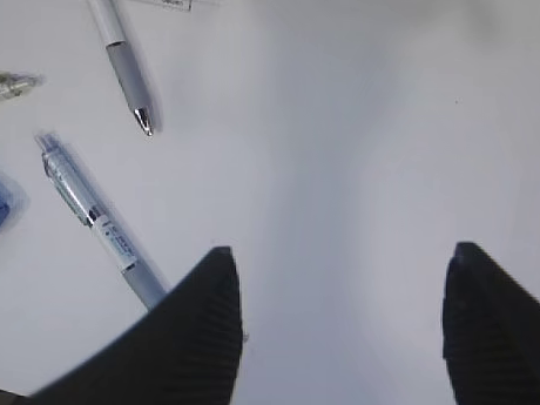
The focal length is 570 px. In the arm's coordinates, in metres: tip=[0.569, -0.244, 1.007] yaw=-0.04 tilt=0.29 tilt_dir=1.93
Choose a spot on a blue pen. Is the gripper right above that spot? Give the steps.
Blue pen: pixel (61, 170)
Where the gripper would land: (373, 126)
Gap right in the picture ≈ -0.182 m
Gap up in the picture ≈ -0.027 m
Picture right, in the arm's axes = (cos(yaw), sin(yaw)) = (cos(-0.04), sin(-0.04)) = (0.999, -0.040)
Picture up, in the arm's axes = (-sin(yaw), cos(yaw)) = (0.040, 0.999)
Move = gap right × picture right + gap up × picture up = -0.182 × (0.999, -0.040) + (-0.027) × (0.040, 0.999) = (-0.183, -0.020) m
New position = tip + move = (0.569, -0.244) + (-0.183, -0.020) = (0.386, -0.264) m
Length of the move = √((-0.183)² + (-0.020)²) = 0.184 m
Lined up (within 0.02 m)? 0.184 ≥ 0.02, so no
